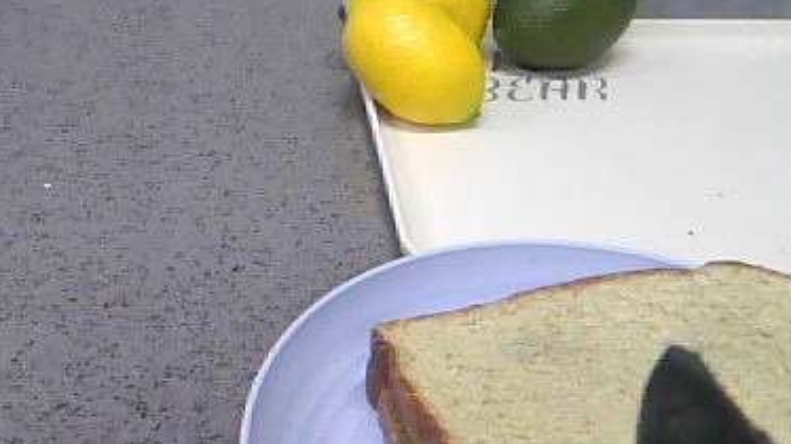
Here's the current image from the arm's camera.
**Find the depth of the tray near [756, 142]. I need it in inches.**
approximately 21.1 in

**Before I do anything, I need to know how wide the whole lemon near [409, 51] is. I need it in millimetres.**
approximately 54 mm

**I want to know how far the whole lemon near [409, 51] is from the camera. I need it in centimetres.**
approximately 51.3 cm

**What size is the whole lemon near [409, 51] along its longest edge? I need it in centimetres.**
approximately 8.4 cm

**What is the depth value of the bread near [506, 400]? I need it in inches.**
approximately 11.9 in

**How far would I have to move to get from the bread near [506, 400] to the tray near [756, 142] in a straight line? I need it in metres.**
approximately 0.307 m

